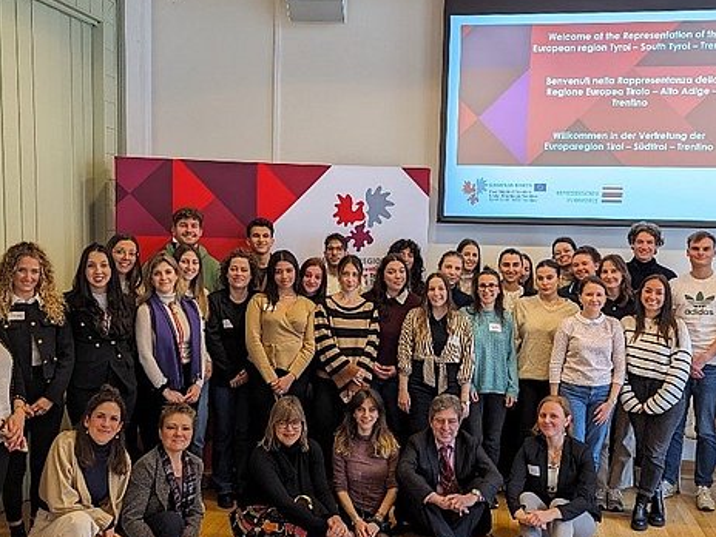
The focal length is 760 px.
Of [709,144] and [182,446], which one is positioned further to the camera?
[709,144]

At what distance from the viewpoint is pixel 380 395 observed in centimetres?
366

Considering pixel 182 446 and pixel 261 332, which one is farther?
pixel 261 332

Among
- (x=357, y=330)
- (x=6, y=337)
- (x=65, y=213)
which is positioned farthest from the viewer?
(x=65, y=213)

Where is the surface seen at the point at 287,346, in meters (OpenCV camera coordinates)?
(-0.34, 0.38, 3.71)

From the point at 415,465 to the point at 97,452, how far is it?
53.7 inches

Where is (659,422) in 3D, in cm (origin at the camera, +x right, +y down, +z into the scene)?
(145, 74, 371)

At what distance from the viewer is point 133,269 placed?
3447 millimetres

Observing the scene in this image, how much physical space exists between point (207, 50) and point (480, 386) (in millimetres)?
2838

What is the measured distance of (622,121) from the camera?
464 centimetres

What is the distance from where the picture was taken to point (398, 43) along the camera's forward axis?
4842 millimetres

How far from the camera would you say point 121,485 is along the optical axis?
293 cm

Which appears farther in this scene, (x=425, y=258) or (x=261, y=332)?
(x=425, y=258)

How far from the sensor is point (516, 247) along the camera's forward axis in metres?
4.83

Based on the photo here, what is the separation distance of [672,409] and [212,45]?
349 centimetres

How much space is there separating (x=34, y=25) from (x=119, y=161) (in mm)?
833

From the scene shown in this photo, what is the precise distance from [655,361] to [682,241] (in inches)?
50.6

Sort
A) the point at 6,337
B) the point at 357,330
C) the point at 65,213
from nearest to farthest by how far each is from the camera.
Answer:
the point at 6,337 < the point at 357,330 < the point at 65,213

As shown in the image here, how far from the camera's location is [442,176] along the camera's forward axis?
4819mm

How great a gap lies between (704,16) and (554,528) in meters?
3.09

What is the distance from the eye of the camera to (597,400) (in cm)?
372

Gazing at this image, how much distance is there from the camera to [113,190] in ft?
15.4

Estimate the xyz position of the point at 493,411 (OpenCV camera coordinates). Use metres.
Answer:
(0.66, 0.70, 3.76)
